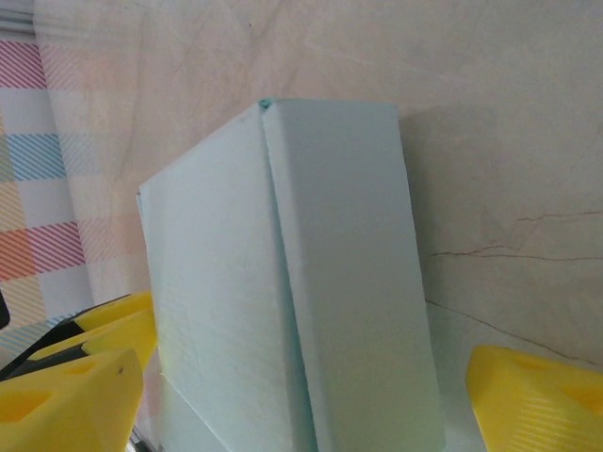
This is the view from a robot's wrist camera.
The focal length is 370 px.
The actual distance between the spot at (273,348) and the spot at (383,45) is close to 3.7 inches.
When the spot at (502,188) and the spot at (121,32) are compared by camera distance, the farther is the spot at (121,32).
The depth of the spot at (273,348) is 3.3 inches.
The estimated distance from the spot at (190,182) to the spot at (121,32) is 10.2 inches.
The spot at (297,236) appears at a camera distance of 3.0 inches.
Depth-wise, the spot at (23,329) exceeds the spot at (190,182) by 21.4 inches.
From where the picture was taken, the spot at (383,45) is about 4.5 inches away.
